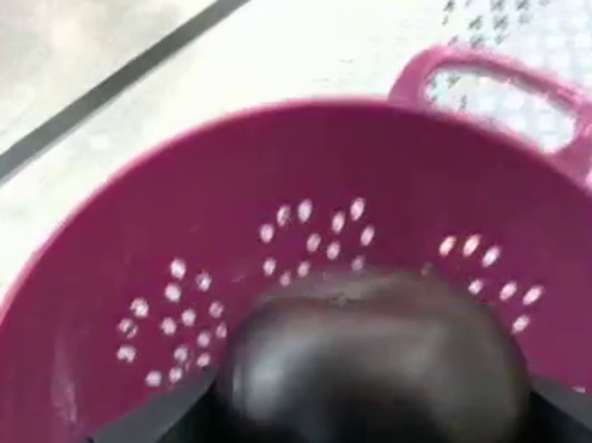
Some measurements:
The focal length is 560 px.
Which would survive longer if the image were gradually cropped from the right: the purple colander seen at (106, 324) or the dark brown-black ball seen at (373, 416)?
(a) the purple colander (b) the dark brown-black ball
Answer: a
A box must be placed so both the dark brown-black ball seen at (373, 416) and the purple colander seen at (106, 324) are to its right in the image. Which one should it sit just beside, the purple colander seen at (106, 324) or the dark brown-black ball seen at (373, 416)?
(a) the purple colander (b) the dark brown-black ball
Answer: a
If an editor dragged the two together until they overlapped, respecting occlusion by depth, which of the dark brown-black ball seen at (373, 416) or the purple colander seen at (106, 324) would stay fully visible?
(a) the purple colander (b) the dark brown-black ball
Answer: b
